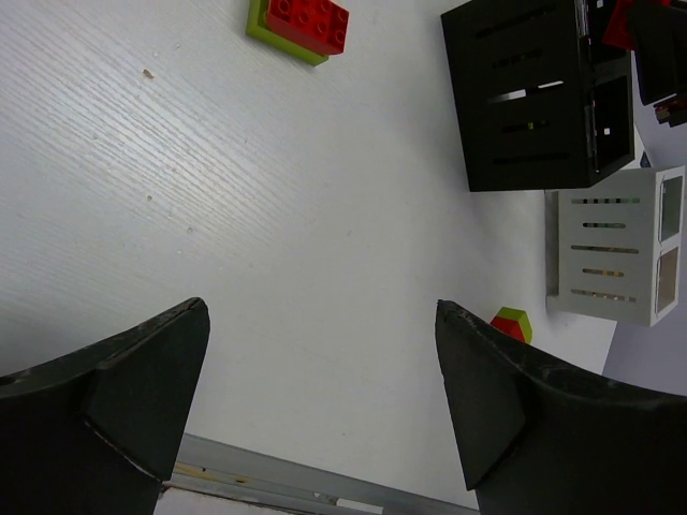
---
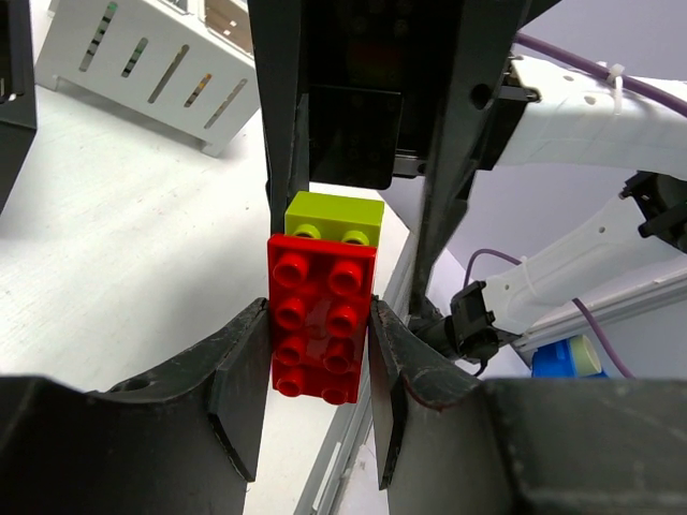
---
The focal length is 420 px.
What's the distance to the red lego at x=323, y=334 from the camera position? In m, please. 0.137 m
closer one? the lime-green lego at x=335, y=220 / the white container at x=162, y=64 the lime-green lego
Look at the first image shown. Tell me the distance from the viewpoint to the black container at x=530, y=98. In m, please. 0.389 m
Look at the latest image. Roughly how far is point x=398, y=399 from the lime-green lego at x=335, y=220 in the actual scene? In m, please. 0.069 m
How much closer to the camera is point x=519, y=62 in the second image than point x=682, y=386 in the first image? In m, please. 0.432 m
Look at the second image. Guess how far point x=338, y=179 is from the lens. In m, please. 0.207 m
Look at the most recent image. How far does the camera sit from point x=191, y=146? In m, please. 0.486 m
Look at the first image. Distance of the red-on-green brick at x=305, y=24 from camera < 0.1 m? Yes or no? no
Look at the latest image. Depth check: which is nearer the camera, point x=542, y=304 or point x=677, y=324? point x=542, y=304
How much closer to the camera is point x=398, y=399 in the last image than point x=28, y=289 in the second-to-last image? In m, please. 0.169 m
